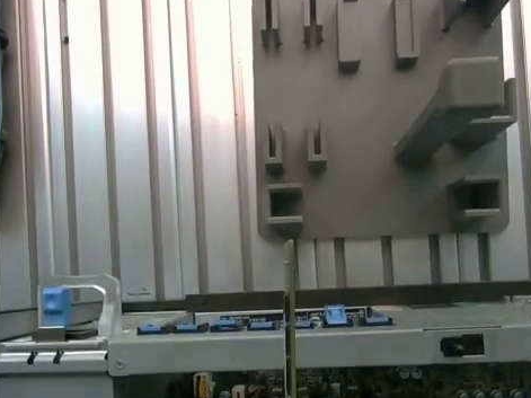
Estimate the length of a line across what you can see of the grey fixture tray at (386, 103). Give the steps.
True size ~ 20.2 cm
Opposite edges: (255, 112), (514, 112)
Size in the image = 514 - 255 = 259 px
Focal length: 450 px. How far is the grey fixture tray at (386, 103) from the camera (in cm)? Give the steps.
Depth = focal length * true size / size in the image = 450 * 20.2 / 259 = 35.1 cm
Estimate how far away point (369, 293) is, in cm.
36.3
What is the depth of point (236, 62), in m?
0.393
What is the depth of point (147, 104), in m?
0.400
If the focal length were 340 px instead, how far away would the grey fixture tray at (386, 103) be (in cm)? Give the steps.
Depth = focal length * true size / size in the image = 340 * 20.2 / 259 = 26.5 cm
